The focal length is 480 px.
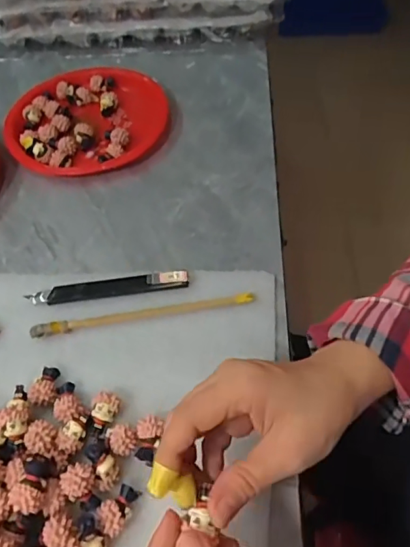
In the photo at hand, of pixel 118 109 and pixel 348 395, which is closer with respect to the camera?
pixel 348 395

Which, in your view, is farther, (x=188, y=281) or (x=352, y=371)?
(x=188, y=281)

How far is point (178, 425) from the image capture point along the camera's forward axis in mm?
260

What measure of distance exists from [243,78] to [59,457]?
483 mm

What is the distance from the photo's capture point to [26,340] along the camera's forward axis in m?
0.393

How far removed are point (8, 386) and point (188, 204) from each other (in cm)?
23.3

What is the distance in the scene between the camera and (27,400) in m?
0.358

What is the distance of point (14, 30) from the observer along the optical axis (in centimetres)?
66.0

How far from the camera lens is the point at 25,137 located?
52.7 centimetres

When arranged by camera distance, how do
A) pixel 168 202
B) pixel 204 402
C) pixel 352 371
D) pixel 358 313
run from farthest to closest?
pixel 168 202, pixel 358 313, pixel 352 371, pixel 204 402

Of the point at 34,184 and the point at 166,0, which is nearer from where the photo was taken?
the point at 34,184

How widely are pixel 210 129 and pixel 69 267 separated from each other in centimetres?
22.5

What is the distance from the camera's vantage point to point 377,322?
31.3 centimetres

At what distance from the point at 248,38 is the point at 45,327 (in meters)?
0.487

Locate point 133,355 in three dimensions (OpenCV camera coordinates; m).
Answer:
(-0.057, 0.065, 0.385)

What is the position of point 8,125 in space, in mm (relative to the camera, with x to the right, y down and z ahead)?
(-222, -167, 524)

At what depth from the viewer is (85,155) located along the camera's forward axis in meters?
0.529

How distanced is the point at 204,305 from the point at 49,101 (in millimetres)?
341

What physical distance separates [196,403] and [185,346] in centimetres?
12.8

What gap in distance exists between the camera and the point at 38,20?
63.1 centimetres

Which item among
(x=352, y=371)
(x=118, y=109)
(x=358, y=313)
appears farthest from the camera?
(x=118, y=109)

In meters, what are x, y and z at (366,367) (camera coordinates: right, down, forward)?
(0.095, 0.056, 0.294)

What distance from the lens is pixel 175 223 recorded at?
46.5 cm
